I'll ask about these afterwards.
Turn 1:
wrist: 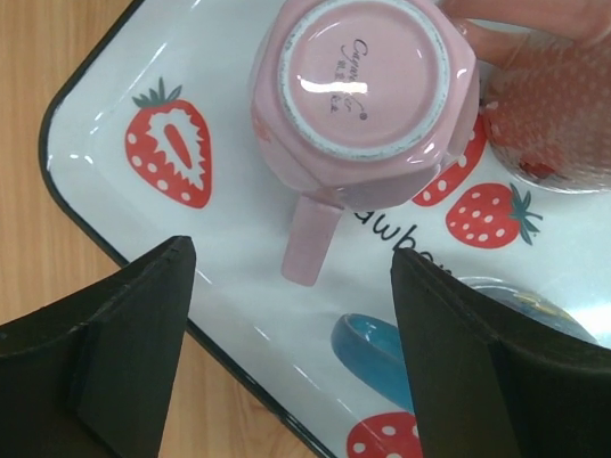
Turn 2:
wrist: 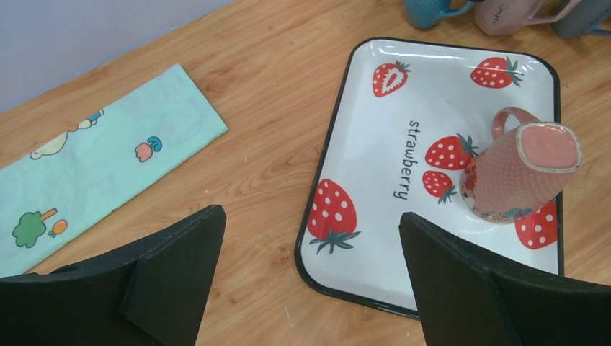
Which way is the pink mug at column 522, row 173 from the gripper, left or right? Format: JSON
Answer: {"value": "right"}
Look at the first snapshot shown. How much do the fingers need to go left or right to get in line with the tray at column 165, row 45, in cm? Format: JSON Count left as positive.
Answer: {"left_cm": 6.7}
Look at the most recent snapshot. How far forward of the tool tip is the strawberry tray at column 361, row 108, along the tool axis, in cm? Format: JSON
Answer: {"value_cm": 25.7}
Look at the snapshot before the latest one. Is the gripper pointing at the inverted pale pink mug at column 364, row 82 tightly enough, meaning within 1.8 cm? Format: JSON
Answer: {"value": false}
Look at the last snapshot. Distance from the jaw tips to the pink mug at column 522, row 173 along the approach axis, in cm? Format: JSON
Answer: {"value_cm": 9.3}
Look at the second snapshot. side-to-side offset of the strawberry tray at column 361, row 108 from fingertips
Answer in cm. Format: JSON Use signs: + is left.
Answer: {"left_cm": -6.3}
